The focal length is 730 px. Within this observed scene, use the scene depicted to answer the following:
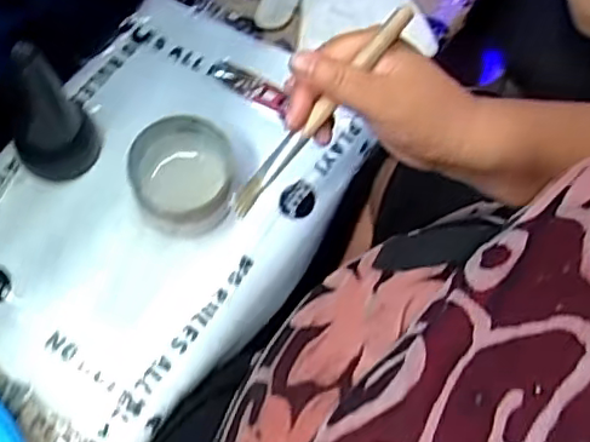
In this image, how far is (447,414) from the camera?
10.06 inches

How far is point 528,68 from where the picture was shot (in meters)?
0.992

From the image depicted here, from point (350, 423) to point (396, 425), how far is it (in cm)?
2.1

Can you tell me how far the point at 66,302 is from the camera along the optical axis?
1.857 ft

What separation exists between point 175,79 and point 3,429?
0.323 meters

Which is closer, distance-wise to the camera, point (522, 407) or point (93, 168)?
point (522, 407)

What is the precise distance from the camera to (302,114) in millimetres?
419

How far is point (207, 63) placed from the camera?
2.152 ft

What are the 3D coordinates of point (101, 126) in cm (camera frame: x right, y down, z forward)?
(-16.8, -8.2, 61.7)

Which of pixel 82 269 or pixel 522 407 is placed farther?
pixel 82 269

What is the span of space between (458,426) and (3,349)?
40.7 centimetres

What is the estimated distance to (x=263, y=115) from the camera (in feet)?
2.083

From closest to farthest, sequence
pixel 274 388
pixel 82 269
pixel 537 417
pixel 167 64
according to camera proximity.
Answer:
1. pixel 537 417
2. pixel 274 388
3. pixel 82 269
4. pixel 167 64

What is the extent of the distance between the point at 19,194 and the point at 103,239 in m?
0.080

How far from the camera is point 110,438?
53.6 cm

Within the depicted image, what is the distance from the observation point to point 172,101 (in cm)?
63.3

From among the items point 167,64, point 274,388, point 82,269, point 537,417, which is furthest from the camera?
point 167,64

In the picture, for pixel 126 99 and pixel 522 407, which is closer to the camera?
pixel 522 407

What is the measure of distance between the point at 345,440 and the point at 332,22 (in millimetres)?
479

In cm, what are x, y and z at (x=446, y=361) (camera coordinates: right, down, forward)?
(5.6, 5.2, 27.7)

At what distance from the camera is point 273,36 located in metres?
0.672

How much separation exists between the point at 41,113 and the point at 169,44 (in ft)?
0.545

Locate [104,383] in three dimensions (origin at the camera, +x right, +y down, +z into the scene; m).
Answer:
(-0.145, 0.123, 0.552)
